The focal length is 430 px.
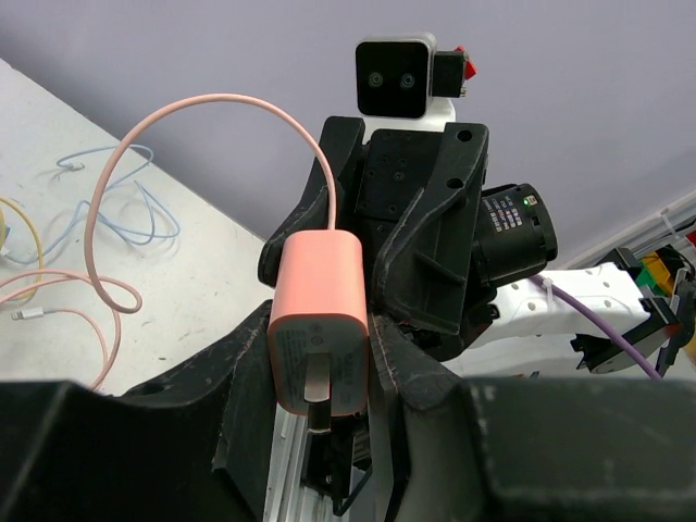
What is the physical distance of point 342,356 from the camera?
4.63 inches

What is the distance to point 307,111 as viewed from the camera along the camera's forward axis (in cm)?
60.8

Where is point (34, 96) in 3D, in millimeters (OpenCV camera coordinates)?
(-401, -222, 554)

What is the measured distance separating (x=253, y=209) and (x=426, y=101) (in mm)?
516

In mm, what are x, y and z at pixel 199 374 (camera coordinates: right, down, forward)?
(-28, 22, 84)

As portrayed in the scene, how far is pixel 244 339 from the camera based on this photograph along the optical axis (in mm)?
106

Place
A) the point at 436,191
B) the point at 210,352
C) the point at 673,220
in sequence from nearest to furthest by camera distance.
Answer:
the point at 210,352 < the point at 436,191 < the point at 673,220

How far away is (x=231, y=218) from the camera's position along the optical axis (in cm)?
72.5

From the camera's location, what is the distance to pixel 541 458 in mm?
31

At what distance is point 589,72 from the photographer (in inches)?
21.19

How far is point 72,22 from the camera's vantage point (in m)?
0.553

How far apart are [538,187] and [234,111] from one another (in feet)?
1.536

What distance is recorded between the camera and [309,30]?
54.0cm

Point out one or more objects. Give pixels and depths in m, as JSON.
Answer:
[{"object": "pink plug", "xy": [318, 294], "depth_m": 0.116}]

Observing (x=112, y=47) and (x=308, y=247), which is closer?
(x=308, y=247)

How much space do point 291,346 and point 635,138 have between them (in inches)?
26.12

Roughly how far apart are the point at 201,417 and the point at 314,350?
0.054 metres

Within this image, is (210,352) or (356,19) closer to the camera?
(210,352)
